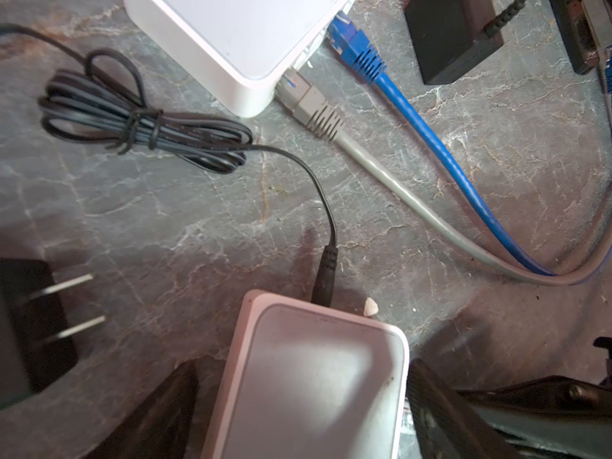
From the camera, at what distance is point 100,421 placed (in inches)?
3.42

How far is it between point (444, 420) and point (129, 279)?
11.1 centimetres

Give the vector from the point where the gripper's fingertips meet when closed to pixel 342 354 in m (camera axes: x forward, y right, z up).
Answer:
(0.003, 0.016, 0.006)

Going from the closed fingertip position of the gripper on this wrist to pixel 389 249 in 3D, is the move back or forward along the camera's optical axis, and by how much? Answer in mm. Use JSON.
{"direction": "forward", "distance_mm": 44}

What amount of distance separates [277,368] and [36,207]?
0.321 feet

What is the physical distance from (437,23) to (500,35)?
3.3 cm

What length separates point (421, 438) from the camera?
0.086 meters

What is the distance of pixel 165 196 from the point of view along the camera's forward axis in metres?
0.102

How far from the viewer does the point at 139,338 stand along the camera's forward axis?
3.69 inches

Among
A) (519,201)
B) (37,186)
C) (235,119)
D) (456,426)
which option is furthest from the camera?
(519,201)

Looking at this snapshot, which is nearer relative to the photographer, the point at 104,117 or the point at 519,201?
the point at 104,117

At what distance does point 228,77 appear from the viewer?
0.097 metres

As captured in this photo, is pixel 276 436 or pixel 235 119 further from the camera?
pixel 235 119

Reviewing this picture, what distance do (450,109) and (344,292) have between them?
134 millimetres

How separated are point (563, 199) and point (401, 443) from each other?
0.210 metres

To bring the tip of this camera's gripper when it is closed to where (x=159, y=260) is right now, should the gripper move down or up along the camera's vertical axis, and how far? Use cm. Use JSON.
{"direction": "up", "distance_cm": 3.9}

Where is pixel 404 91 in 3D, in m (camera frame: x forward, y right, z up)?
(0.157, 0.059, 0.078)

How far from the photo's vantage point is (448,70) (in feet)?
0.502

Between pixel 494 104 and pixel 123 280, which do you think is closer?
pixel 123 280

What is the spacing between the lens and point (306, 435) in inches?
3.52

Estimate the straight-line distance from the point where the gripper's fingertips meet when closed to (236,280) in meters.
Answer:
0.043

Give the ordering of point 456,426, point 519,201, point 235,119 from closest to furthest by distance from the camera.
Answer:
point 456,426 → point 235,119 → point 519,201

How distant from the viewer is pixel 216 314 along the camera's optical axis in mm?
104

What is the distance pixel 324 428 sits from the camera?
0.092 meters

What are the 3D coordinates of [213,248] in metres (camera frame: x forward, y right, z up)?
(0.107, -0.039, -0.007)

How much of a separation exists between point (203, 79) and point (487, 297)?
0.191 m

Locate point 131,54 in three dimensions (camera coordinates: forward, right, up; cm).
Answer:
(10.4, -7.1, 6.7)
